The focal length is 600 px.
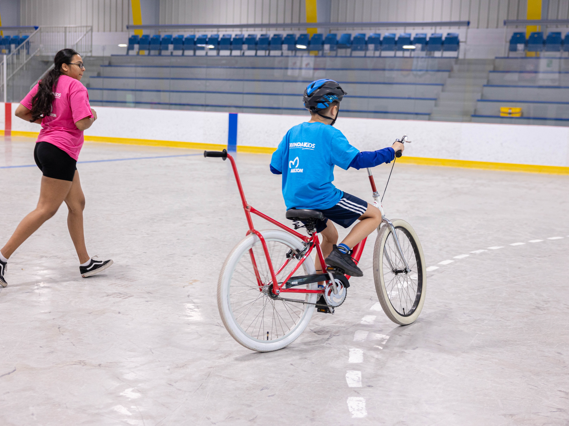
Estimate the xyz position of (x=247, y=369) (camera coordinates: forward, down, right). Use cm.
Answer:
(276, 73, -17)

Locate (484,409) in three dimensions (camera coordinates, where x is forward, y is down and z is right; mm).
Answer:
(2434, 802, 811)

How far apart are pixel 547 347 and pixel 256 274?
159cm

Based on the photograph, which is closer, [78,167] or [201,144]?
[78,167]

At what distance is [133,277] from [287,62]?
12.9m

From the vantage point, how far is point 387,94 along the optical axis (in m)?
14.9

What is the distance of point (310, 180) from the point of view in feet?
9.68

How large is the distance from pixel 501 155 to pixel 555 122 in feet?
4.57

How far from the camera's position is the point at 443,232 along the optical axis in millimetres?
6051

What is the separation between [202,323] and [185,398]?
952 millimetres

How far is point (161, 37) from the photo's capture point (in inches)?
871

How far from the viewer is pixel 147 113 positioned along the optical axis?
16.7 meters

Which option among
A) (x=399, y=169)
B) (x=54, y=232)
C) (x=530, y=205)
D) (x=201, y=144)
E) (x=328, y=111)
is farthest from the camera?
(x=201, y=144)

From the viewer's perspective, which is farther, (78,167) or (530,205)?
(78,167)

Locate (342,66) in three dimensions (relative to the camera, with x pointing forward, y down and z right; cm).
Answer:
(1588, -391, 154)

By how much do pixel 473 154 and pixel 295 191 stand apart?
11.5 m

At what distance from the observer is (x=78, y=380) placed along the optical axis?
8.39 ft

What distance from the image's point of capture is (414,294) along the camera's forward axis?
150 inches

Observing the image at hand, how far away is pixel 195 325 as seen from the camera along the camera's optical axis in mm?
3333

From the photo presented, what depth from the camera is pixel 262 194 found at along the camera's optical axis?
826 centimetres

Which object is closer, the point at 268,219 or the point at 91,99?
the point at 268,219

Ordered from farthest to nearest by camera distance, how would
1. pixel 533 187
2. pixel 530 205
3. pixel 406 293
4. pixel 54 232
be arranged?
1. pixel 533 187
2. pixel 530 205
3. pixel 54 232
4. pixel 406 293

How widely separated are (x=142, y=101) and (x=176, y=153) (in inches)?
135
